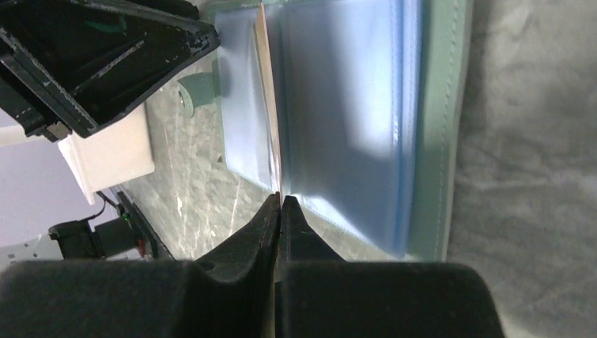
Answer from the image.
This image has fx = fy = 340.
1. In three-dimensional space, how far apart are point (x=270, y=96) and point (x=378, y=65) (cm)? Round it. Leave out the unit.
6
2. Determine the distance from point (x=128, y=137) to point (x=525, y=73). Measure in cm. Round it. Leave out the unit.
37
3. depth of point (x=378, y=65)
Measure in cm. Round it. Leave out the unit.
11
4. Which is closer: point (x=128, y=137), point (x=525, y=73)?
point (x=525, y=73)
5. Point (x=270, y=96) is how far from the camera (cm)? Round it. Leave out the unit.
16
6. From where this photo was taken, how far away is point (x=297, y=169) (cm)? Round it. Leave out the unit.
17
